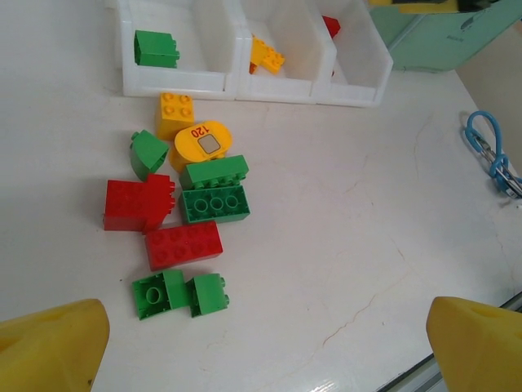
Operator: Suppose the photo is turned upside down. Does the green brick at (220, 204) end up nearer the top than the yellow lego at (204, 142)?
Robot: yes
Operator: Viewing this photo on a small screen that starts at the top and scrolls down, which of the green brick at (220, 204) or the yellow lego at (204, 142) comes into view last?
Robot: the green brick
